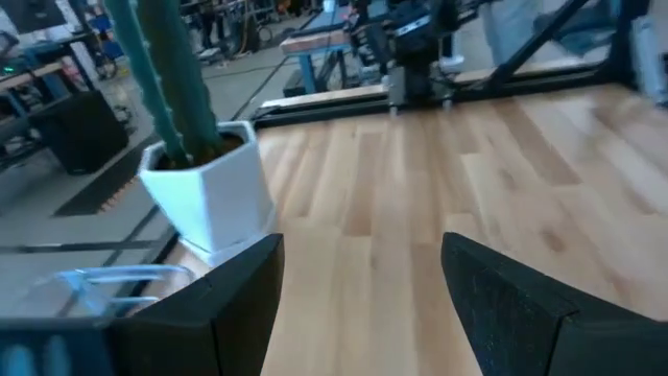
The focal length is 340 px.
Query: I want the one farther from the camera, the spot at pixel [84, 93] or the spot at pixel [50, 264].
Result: spot at pixel [84, 93]
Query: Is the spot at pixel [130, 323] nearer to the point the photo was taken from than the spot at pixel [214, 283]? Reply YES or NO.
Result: YES.
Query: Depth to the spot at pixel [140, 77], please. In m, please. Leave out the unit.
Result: 0.32
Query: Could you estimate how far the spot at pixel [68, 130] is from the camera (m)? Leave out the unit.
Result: 2.82
